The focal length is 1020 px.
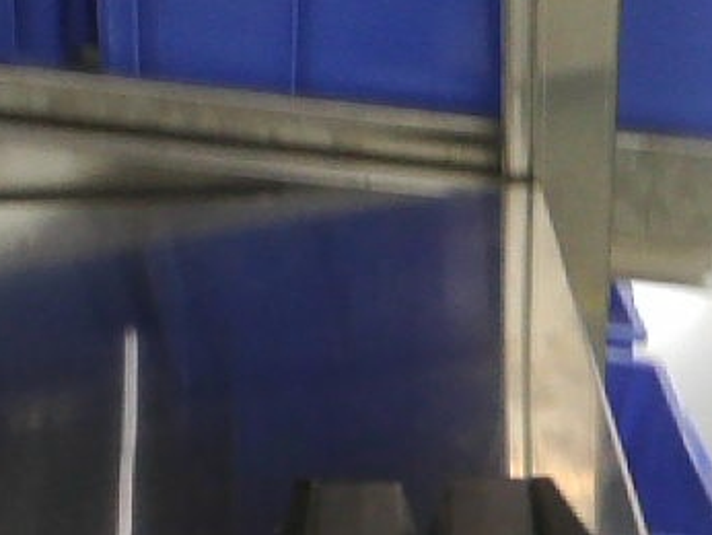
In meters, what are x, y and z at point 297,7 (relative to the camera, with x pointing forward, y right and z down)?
(0.623, -0.035, -0.159)

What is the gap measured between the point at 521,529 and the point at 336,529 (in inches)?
0.74

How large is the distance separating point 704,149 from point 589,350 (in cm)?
25.7

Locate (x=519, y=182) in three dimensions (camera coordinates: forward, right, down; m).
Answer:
(0.577, 0.094, -0.049)

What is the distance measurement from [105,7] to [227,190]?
140 millimetres

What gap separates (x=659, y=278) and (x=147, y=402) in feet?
1.284

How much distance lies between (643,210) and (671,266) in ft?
0.194

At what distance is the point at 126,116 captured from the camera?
628 millimetres

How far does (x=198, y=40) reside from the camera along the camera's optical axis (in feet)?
2.094

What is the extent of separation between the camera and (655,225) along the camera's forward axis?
0.629 m

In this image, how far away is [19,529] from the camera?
33.7 cm

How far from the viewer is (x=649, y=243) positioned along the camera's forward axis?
0.659 m

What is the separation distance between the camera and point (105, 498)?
34.8 cm

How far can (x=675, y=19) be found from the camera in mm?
607

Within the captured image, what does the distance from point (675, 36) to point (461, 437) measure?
35.9cm

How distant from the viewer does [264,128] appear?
24.60 inches

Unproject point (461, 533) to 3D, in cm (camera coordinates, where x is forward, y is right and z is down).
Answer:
(10.2, 1.1, 2.7)

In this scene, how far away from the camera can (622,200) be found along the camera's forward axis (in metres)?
0.625
